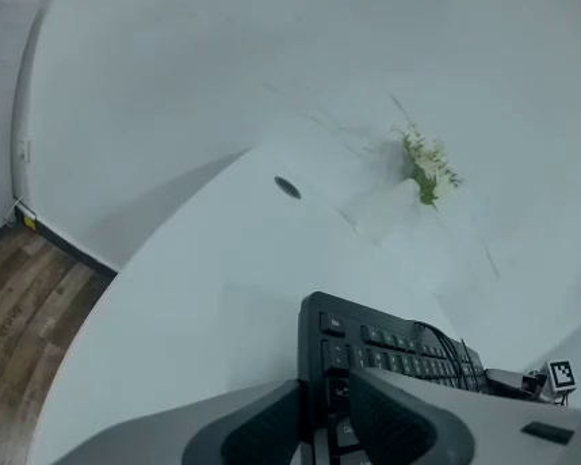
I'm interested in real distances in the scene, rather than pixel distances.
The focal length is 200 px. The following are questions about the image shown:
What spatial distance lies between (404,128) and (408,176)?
134mm

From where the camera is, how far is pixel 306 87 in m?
0.44

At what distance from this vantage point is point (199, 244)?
19.3cm

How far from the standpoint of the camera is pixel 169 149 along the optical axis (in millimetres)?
495

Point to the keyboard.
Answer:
(396, 350)

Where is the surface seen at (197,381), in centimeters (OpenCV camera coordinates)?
(-6.9, 9.7, 11.4)

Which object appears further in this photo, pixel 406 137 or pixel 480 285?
pixel 480 285

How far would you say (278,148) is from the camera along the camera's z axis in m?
0.51

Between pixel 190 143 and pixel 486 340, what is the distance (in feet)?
7.57

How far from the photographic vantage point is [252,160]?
0.42 metres

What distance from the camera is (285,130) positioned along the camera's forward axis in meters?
0.48

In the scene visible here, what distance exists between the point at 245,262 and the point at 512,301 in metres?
1.70

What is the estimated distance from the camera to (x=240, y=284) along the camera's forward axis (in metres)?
0.19

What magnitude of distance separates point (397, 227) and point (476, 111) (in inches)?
16.73

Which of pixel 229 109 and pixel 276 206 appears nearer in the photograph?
pixel 276 206

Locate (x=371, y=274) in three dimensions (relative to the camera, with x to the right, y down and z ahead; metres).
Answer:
(0.177, 0.089, 0.415)

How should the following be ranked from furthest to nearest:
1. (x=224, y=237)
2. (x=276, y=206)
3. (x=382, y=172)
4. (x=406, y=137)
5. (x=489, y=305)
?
(x=489, y=305)
(x=382, y=172)
(x=406, y=137)
(x=276, y=206)
(x=224, y=237)

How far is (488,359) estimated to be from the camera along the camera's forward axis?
133.6 cm
